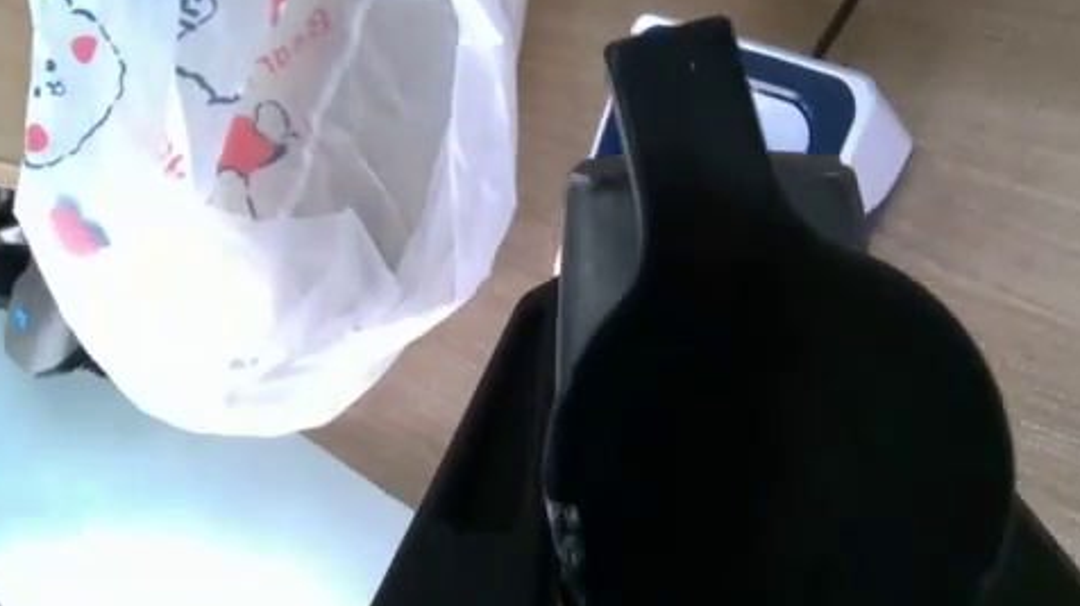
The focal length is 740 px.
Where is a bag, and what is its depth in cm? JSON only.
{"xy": [266, 194], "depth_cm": 43.9}
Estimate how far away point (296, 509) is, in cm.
146.3
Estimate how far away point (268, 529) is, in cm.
149.3
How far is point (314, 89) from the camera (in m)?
0.432
